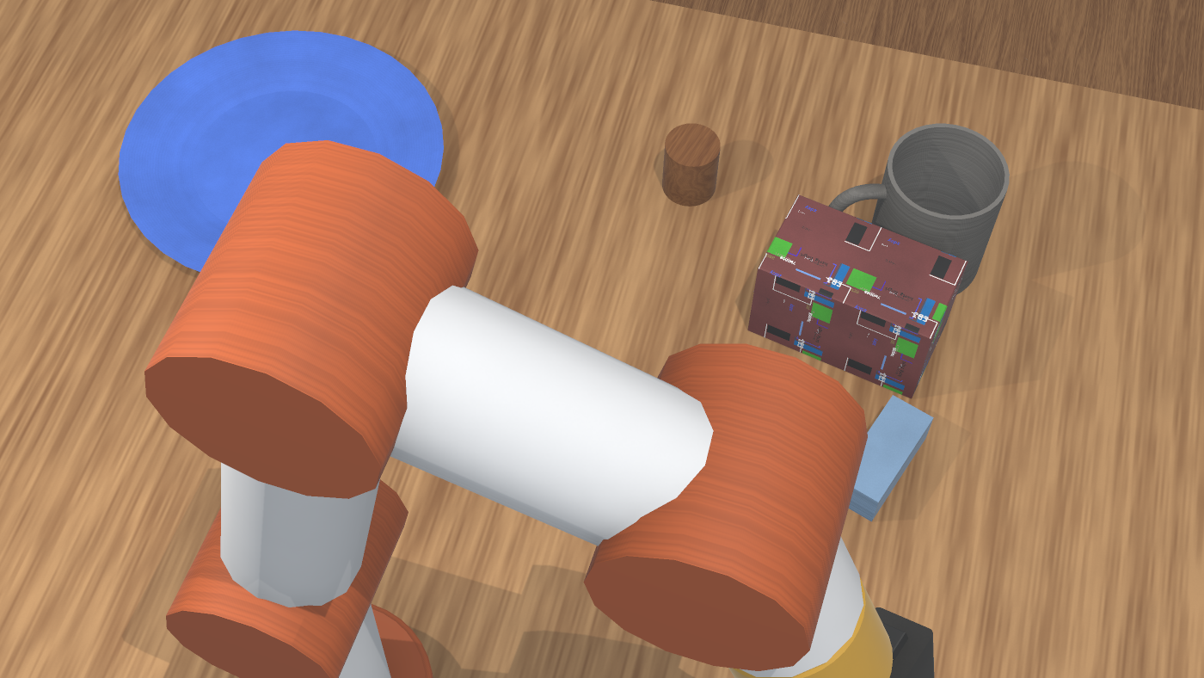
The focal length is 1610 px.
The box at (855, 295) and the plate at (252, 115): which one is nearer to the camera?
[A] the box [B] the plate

[A] the box

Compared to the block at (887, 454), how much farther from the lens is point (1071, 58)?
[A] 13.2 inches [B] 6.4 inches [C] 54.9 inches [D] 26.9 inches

[C] 54.9 inches

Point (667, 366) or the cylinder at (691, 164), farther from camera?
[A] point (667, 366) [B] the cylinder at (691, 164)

[B] the cylinder at (691, 164)

